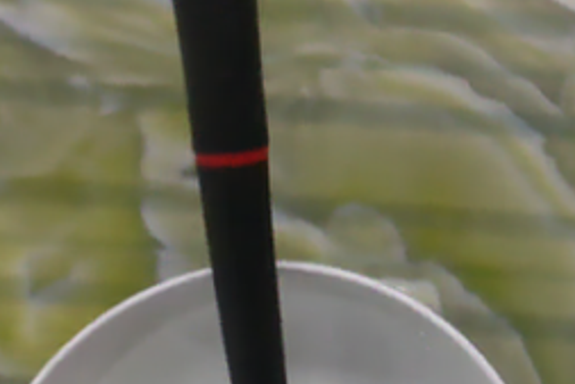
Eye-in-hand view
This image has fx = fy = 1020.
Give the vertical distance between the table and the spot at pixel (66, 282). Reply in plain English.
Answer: Its height is 0.0cm.
